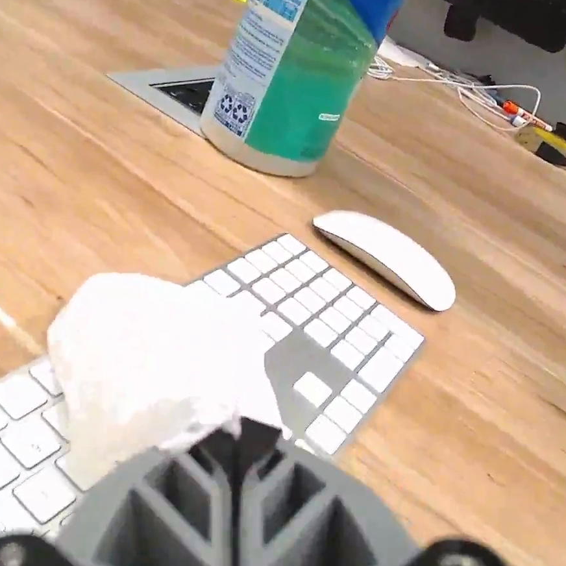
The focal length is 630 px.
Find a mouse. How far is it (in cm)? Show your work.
Position in the image: (366, 238)
Endpoints: (329, 211), (455, 297)
Span in pixels = √((455 − 329)² + (297 − 211)²) = 153 px
Physical span ≈ 10.7 cm
Depth = focal length × physical span / span in pixels = 630 × 10.7 / 153 = 44.1 cm
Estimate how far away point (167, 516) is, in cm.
9.2
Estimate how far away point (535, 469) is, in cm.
32.7
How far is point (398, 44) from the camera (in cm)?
137.3
